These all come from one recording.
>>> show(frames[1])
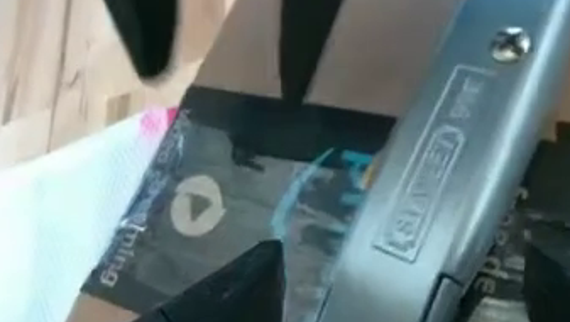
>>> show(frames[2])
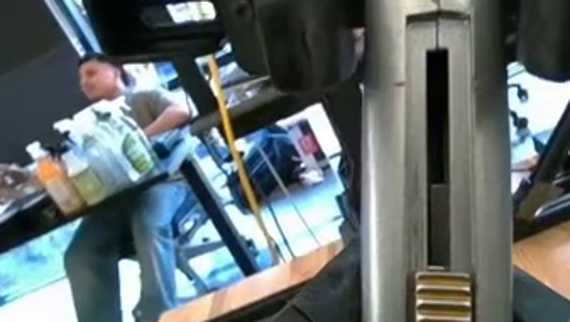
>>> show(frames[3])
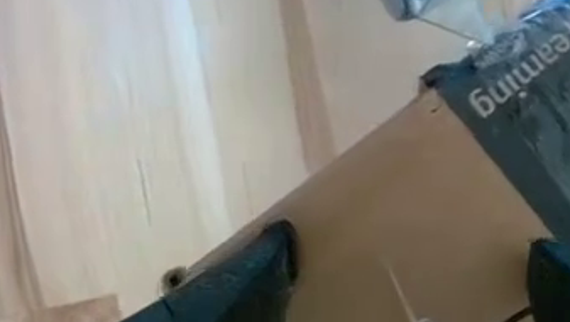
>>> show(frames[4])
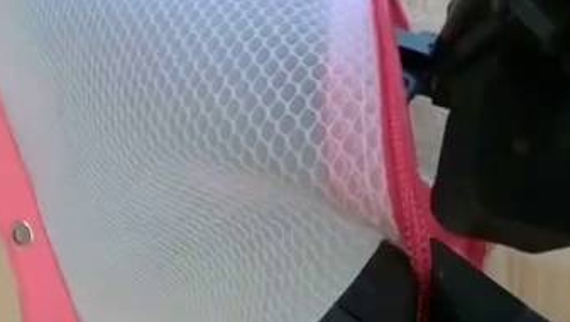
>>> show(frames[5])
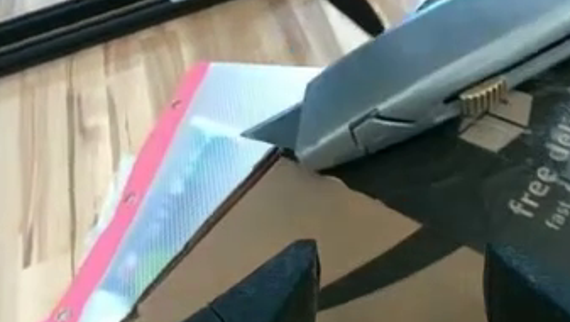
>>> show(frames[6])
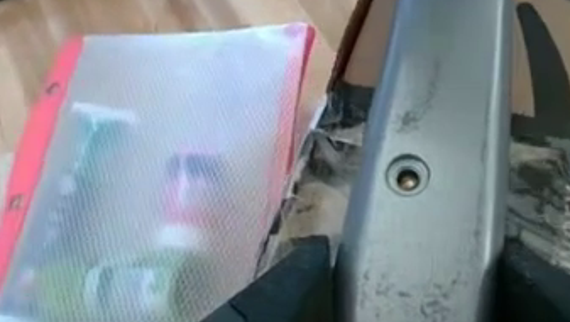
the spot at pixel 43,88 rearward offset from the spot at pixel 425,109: 42.3 cm
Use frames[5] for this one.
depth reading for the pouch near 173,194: 48.3 cm
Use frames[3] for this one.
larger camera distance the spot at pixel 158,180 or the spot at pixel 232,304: the spot at pixel 158,180
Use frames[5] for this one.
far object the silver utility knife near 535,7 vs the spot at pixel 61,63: the spot at pixel 61,63
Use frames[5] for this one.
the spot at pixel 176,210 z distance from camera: 46.9 cm
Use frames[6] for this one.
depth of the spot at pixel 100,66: 51.1 cm
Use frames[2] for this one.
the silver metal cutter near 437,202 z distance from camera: 7.0 cm
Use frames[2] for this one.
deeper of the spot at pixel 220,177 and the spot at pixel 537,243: the spot at pixel 220,177
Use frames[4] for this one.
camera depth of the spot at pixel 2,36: 27.5 cm
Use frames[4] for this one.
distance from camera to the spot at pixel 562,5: 14.9 cm
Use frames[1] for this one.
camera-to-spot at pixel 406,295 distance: 11.4 cm
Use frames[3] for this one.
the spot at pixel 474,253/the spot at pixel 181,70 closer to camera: the spot at pixel 474,253
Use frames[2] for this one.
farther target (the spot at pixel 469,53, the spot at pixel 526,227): the spot at pixel 526,227
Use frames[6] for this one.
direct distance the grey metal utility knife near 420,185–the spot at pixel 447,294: 2.1 cm
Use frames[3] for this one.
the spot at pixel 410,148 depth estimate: 10.8 cm
